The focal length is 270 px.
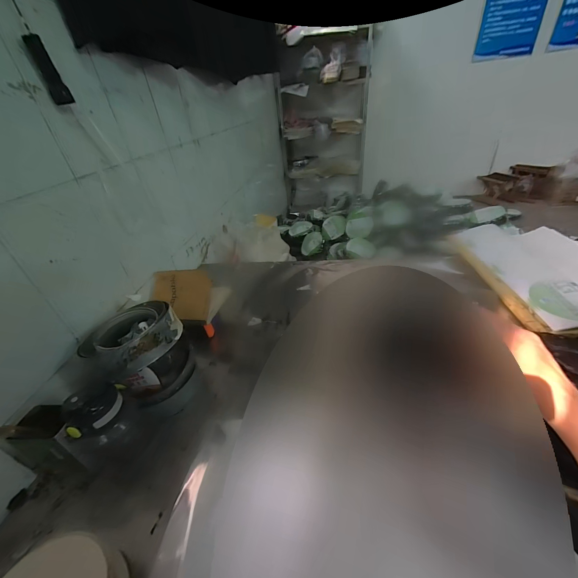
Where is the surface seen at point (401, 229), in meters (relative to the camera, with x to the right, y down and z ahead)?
(0.693, -0.368, 1.677)

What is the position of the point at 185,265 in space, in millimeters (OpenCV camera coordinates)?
(-383, -89, 1013)

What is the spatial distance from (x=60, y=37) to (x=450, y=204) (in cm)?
169.8

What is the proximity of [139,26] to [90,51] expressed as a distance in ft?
0.869

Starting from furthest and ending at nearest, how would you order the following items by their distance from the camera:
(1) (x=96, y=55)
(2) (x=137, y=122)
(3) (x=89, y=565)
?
(2) (x=137, y=122), (1) (x=96, y=55), (3) (x=89, y=565)

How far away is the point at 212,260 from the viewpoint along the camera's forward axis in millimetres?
1230

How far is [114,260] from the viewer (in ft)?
2.327

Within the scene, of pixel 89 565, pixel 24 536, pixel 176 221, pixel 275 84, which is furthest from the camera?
pixel 275 84

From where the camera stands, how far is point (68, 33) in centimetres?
58.2

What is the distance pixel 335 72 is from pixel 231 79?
137.4 centimetres

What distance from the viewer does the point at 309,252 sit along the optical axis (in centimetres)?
157.9

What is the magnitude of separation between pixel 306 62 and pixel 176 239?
225.8 cm

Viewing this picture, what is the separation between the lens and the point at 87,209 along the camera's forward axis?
616mm

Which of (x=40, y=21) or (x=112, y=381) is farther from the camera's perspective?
(x=40, y=21)

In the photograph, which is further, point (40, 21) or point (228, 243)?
point (228, 243)

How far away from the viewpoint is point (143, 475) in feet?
1.617

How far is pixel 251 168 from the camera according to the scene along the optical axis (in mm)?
1826

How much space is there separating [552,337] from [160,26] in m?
1.322

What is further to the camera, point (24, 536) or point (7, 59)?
point (7, 59)

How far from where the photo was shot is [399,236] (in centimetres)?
167.4

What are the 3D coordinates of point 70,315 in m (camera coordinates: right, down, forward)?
(-0.438, 0.052, 0.547)

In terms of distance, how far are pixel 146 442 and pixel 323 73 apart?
2.833m

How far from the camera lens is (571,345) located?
42.5cm
